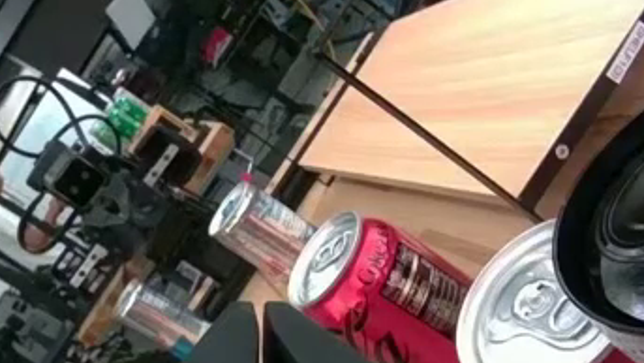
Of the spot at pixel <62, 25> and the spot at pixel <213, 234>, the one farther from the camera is the spot at pixel <62, 25>.
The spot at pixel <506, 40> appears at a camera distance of 53.0 cm.
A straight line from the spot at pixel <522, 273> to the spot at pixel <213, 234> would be 32.7 cm long.
